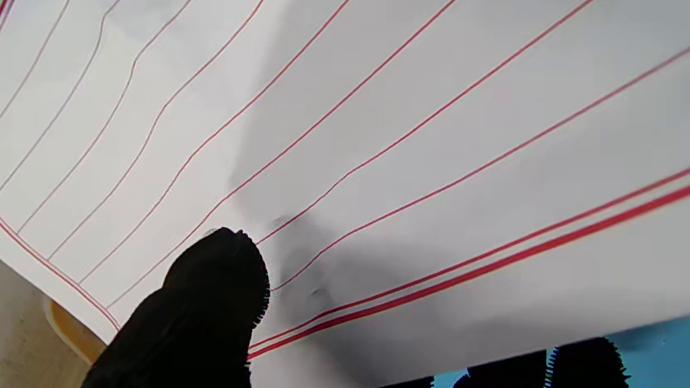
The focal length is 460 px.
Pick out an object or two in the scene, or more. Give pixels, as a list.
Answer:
- sheet [383, 107]

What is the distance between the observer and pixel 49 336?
1.333ft

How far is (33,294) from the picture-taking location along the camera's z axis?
0.417 m

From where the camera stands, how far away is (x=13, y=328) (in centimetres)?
39.1

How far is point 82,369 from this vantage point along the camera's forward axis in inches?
16.17

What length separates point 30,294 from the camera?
41.5cm

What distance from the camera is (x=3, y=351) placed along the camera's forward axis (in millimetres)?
377

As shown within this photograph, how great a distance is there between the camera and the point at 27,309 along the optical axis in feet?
1.337
